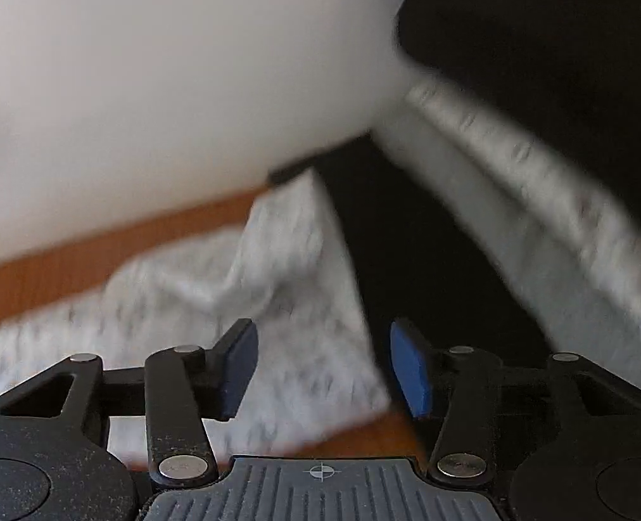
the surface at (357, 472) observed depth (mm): 65
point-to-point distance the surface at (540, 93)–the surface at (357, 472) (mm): 165
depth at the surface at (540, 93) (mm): 169
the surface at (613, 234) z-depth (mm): 156
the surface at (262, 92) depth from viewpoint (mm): 277
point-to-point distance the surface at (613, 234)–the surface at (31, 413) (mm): 189
